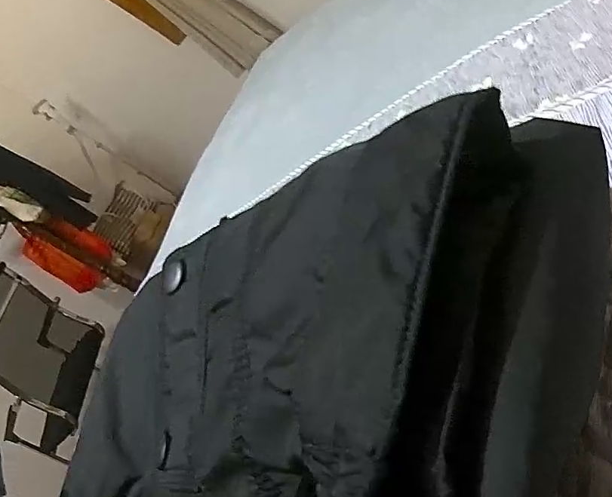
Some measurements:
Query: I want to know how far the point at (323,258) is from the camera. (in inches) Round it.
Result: 5 in
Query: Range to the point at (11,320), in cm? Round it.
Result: 156 cm
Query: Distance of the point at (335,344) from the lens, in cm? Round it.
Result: 11 cm
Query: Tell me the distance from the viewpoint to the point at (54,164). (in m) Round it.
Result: 2.35 m
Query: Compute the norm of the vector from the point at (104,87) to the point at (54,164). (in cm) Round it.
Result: 49 cm
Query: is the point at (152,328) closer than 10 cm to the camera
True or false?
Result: false
